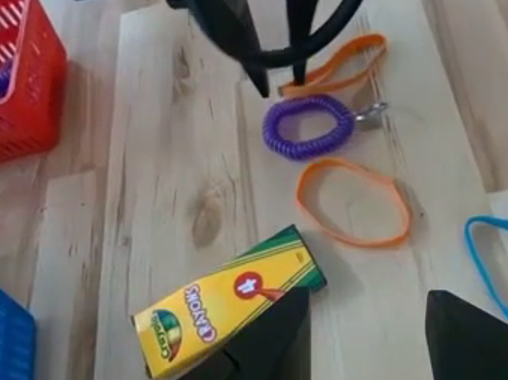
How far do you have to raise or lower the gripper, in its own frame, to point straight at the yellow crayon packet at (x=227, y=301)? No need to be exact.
Down 0.06 m.
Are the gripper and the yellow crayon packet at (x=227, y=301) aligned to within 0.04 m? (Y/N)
N.
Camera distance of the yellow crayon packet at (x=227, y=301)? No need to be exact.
0.24 m.
